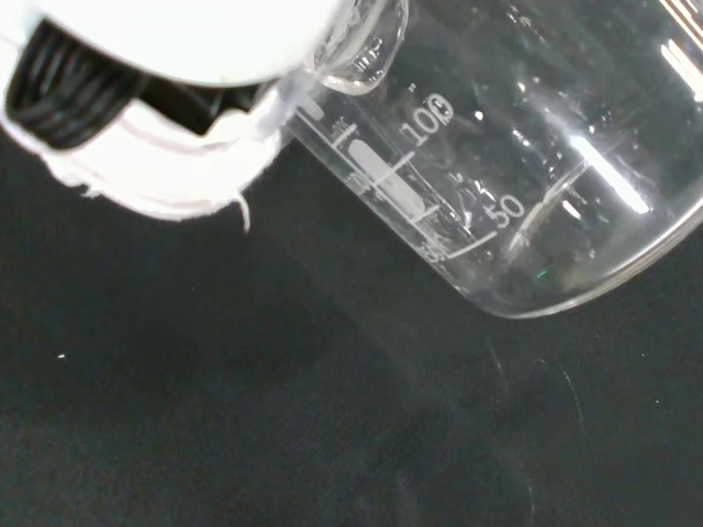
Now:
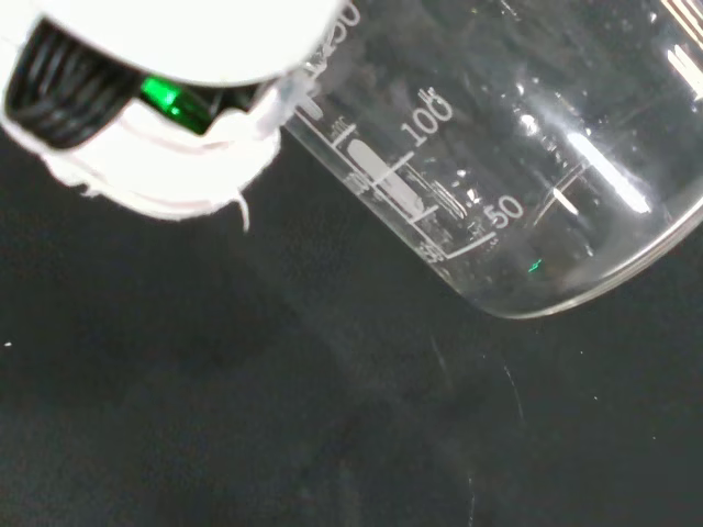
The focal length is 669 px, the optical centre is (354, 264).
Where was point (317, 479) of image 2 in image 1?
[375, 489]
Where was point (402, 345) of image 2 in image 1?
[458, 349]
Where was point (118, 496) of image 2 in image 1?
[175, 510]
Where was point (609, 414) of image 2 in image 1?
[671, 418]
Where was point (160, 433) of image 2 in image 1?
[216, 444]
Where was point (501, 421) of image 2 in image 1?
[561, 427]
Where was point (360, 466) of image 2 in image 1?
[418, 475]
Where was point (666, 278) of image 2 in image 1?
out of view
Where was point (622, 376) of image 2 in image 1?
[684, 377]
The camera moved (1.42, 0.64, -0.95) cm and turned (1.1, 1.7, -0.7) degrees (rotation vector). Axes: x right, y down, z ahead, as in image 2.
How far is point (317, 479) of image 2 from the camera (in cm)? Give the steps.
In image 1: (375, 489)
Lens distortion: small
Corrected for the turn = (375, 489) rotated by (-1.1, -1.7, 0.7) degrees = (352, 503)
Parallax in x = 352 - 317 = 35 px
Pixels from centre = 352 - 354 = -2 px
Depth = (focal length × move right - pixels from centre × move ahead) / parallax = (669 × 1.42 - (-2) × (-0.95)) / 35 = (949.98 - 1.9) / 35 = 948.08 / 35 = 27.1 cm
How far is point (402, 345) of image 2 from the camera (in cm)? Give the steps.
In image 1: (458, 349)
Lens distortion: small
Corrected for the turn = (458, 349) rotated by (-1.1, -1.7, 0.7) degrees = (437, 363)
Parallax in x = 437 - 402 = 35 px
Pixels from centre = 437 - 354 = 83 px
Depth = (focal length × move right - pixels from centre × move ahead) / parallax = (669 × 1.42 - 83 × (-0.95)) / 35 = (949.98 - (-78.85)) / 35 = 1028.83 / 35 = 29.4 cm
